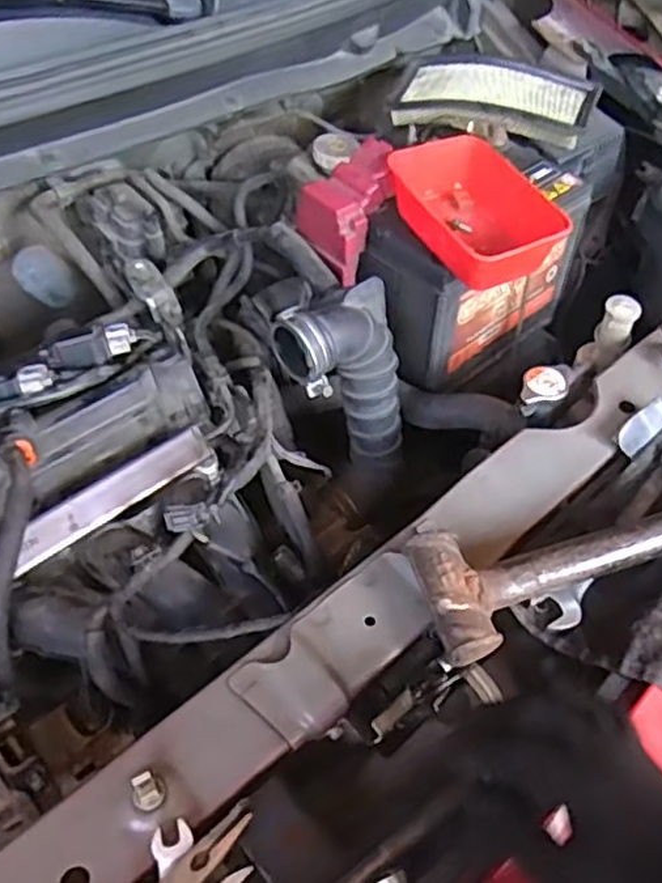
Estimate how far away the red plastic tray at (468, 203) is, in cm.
73.8
